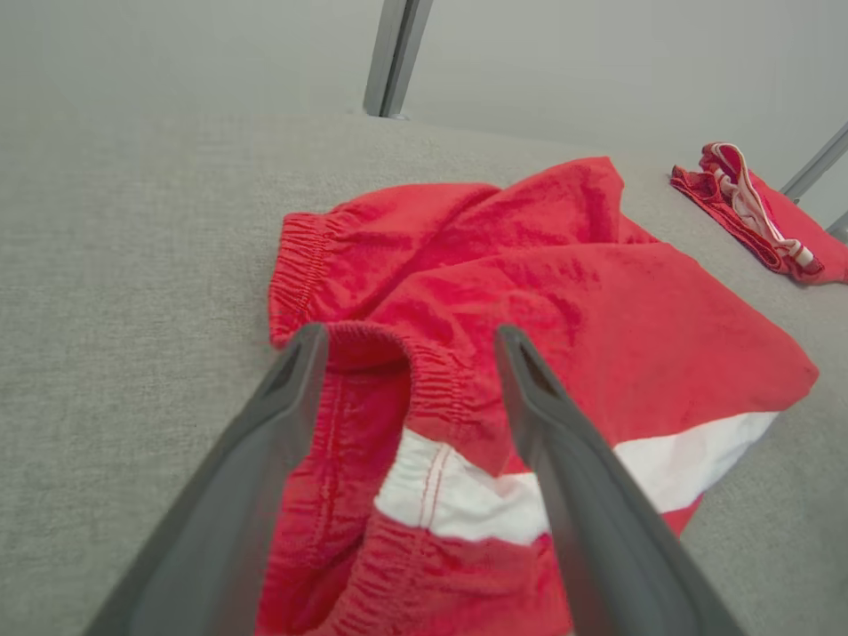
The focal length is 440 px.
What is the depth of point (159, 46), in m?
0.535
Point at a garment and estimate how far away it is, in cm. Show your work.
Position in the image: (785, 238)
Edge pixels: (700, 162), (838, 281)
Apparent span = sqrt((838 - 700)^2 + (281 - 162)^2) = 182 px
Real span: about 17.7 cm
Distance from the camera = focal length * real span / apparent span = 440 * 17.7 / 182 = 42.8 cm
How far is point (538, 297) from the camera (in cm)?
21.0
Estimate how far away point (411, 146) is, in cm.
35.7
